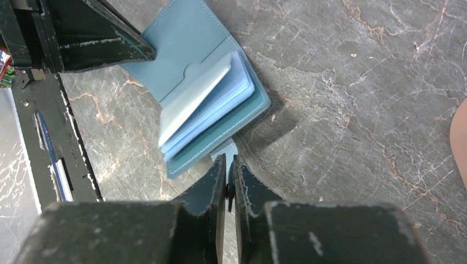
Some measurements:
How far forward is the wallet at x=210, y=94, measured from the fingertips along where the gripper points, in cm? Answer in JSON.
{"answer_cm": 5.7}
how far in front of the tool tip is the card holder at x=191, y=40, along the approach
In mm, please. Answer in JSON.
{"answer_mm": 129}
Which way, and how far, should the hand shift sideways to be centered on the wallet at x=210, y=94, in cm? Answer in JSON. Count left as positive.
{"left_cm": 1.6}
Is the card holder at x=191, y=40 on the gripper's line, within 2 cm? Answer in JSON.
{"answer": false}
